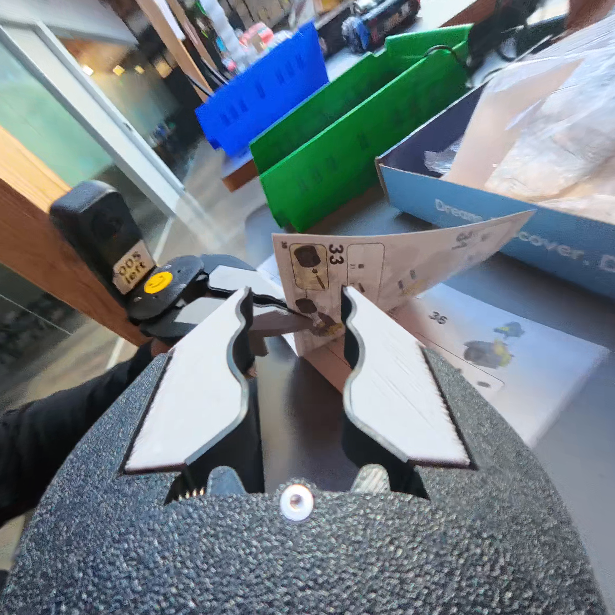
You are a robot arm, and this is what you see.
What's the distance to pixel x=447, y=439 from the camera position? About 7 centimetres.
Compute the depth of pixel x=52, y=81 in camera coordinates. About 315 centimetres.
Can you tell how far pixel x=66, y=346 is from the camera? About 283 centimetres.
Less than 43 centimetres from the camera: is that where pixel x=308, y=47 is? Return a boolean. False
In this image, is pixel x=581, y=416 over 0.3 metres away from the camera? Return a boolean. False
